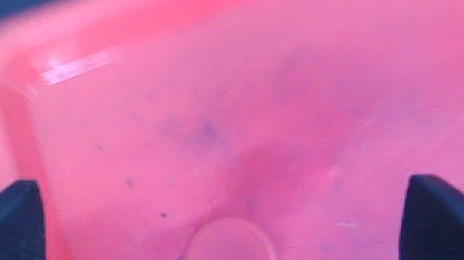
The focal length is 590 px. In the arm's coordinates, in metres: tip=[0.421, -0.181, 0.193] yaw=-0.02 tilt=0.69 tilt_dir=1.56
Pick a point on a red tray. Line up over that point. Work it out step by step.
Red tray: at (223, 114)
Where the gripper would land: (224, 239)
Gap right in the image ≈ 0.000 m
Gap up in the image ≈ 0.069 m
Image right, in the arm's axes = (cos(yaw), sin(yaw)) = (cos(-0.02), sin(-0.02)) = (1.000, -0.020)
Image up, in the arm's axes = (-sin(yaw), cos(yaw)) = (0.020, 1.000)
Move = gap right × image right + gap up × image up = 0.000 × (1.000, -0.020) + 0.069 × (0.020, 1.000) = (0.001, 0.069) m
Goal = tip + move = (0.421, -0.181) + (0.001, 0.069) = (0.422, -0.112) m
Distance to move = √(0.001² + 0.069²) = 0.069 m
Lined up before moving (within 0.02 m)? 0.069 ≥ 0.02, so no
